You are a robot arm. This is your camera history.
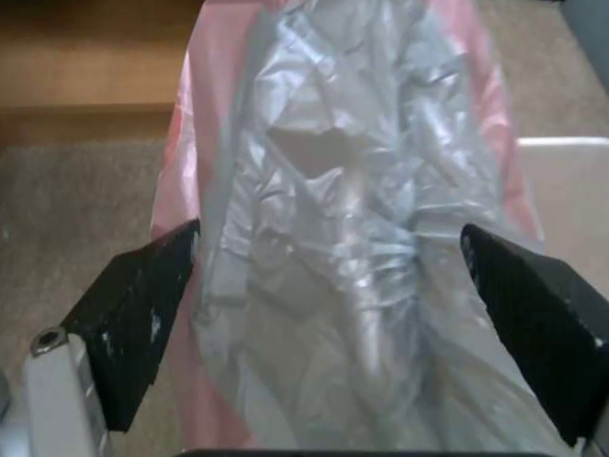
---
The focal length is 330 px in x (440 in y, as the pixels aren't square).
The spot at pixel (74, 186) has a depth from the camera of 43.3 centimetres.
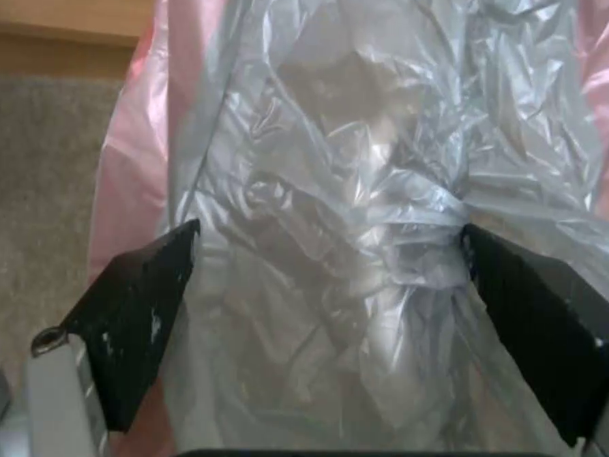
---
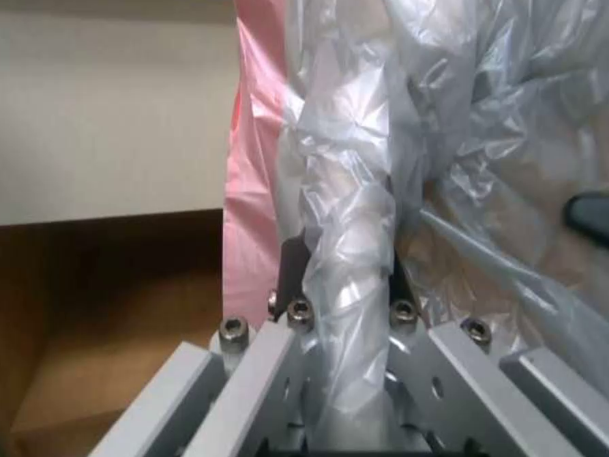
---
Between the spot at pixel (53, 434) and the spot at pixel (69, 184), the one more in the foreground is the spot at pixel (69, 184).
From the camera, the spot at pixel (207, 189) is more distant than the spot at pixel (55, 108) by 6.0 centimetres.
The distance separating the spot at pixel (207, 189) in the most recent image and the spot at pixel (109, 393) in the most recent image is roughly 27.4 centimetres.
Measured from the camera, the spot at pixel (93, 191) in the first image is 43.7 centimetres away.
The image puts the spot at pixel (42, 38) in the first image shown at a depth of 43.9 centimetres.
